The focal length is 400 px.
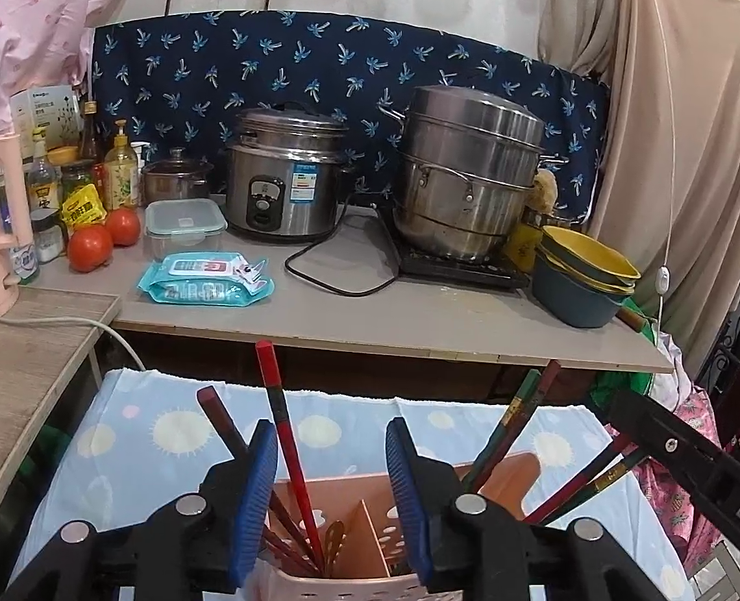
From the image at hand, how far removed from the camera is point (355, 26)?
0.82m

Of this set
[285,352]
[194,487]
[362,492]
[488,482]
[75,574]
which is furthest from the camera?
[285,352]

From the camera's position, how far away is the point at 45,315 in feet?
1.32

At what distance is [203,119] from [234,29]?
0.26 m

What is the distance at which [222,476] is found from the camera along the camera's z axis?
86mm

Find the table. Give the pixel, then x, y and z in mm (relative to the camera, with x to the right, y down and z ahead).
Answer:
(394,319), at (39, 29, 617)

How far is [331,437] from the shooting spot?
1.336 feet

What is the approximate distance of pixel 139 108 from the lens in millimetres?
859

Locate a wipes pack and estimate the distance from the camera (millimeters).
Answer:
(206, 283), 540 millimeters

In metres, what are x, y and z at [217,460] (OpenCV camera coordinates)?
(-0.146, 0.154, 0.342)

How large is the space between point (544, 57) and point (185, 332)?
4.047 ft

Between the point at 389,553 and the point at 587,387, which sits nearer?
the point at 389,553

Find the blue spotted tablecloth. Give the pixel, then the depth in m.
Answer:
(135, 455), 0.314 m

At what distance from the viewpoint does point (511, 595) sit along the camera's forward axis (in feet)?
0.17

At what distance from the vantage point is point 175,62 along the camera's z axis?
31.63 inches

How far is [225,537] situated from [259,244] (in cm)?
75.3

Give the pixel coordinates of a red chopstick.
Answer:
(281, 423)

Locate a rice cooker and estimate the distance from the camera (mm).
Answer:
(284, 176), 713 mm

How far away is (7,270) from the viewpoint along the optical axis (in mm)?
383

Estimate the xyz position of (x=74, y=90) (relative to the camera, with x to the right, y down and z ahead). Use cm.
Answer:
(-77.1, -59.0, 74.4)

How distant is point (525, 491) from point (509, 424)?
0.245ft

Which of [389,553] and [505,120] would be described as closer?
[389,553]

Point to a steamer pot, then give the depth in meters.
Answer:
[466, 176], 0.669 meters
